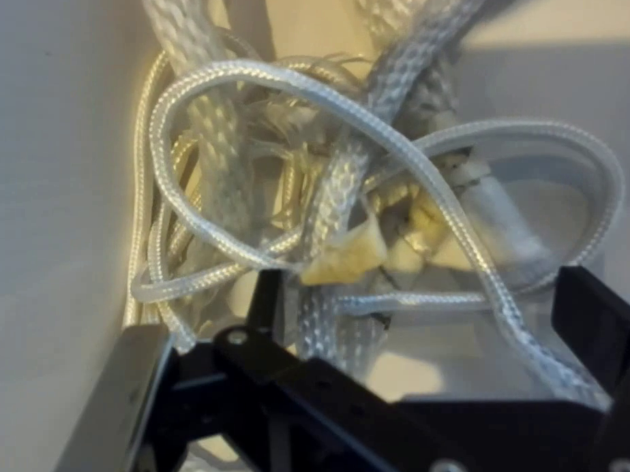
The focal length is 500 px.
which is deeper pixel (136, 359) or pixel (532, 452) pixel (136, 359)
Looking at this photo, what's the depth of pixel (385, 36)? 17.5 cm
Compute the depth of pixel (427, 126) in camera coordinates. 17.1 cm
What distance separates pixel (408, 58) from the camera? 15.9 cm
